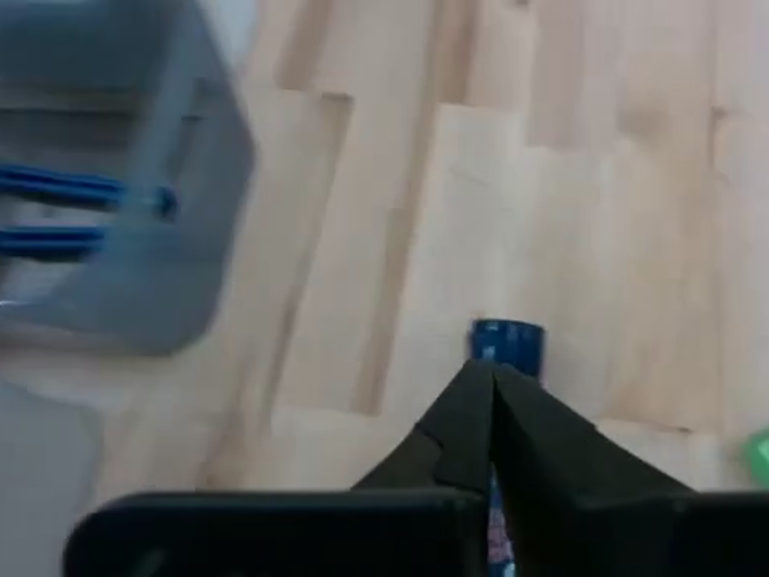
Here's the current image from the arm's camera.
**Please say if the dark-blue cap @ (507, 342) is on the left or right of the tool.**
The dark-blue cap @ (507, 342)? right.

**What is the projected distance from the fingertips to the dark-blue cap @ (507, 342) along the approach direction? (in centimeters)**
8.1 cm.

